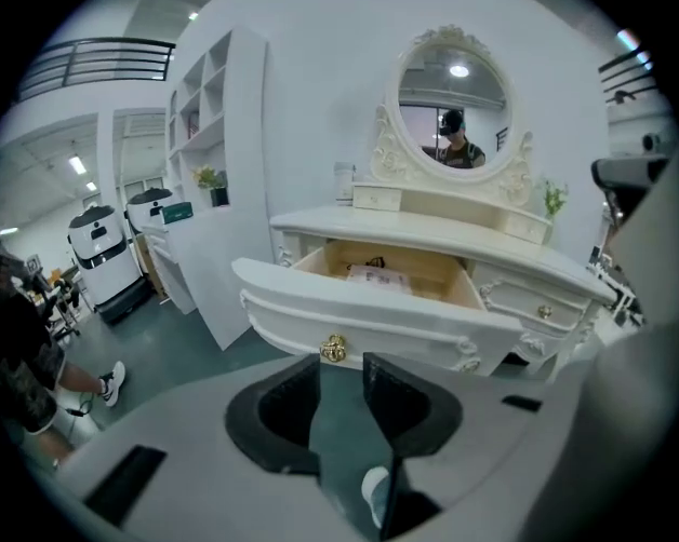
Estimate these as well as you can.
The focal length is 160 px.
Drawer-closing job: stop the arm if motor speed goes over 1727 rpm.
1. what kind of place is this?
It's a bright indoor space with white walls and a dark greenish floor, with furniture and machines around.
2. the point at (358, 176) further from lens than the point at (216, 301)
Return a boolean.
false
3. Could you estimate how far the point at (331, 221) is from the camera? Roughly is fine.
353mm
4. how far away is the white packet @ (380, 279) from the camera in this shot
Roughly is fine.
385mm
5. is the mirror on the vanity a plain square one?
No, the mirror is oval with an ornate carved frame.
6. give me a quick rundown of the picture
A two-jawed gripper faces a cream vanity with an oval mirror and an open drawer holding a light-coloured packet, with white shelves and two white machines off to the left.
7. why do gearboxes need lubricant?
It cuts friction and wear between the gear teeth and helps carry heat away.
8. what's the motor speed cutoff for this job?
1727 rpm
